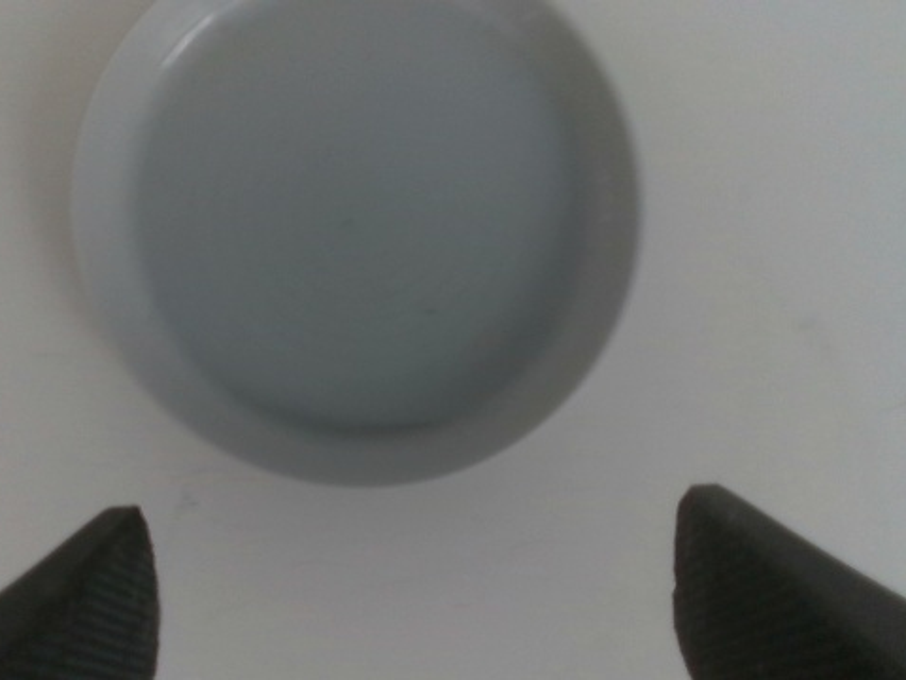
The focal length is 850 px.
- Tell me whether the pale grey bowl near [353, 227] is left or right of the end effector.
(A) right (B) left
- (B) left
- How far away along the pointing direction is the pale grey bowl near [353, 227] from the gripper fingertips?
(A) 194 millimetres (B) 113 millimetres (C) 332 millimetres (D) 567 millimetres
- (A) 194 millimetres
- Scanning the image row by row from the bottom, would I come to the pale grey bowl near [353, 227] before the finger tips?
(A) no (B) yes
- (A) no
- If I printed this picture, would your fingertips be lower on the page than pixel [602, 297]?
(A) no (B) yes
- (B) yes
